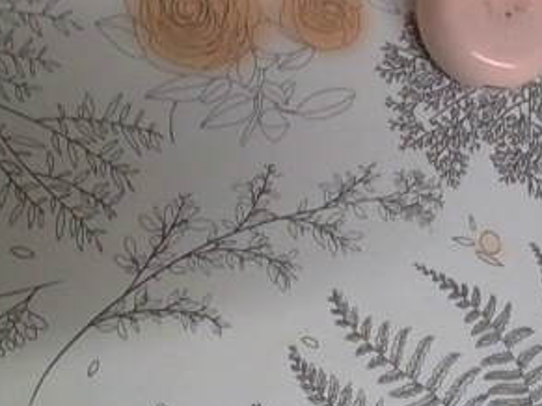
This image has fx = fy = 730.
The photo places pixel (313, 218) at a depth of 0.212 m.
Measured point to point, pixel (317, 302) and pixel (187, 0) are 0.096 m apart.
Checking pixel (34, 256) against pixel (529, 351), the farther from the camera turns out to be pixel (529, 351).
The distance between the camera and pixel (187, 0) comes out to 0.211 m.
Between pixel (529, 351) and pixel (505, 136), the distance is 0.069 m.
Pixel (481, 338) sits 0.223 m from the camera.
Pixel (317, 302) is at a depth of 0.208 m.
As the crow flies, pixel (313, 218) to pixel (481, 338) is 0.064 m.
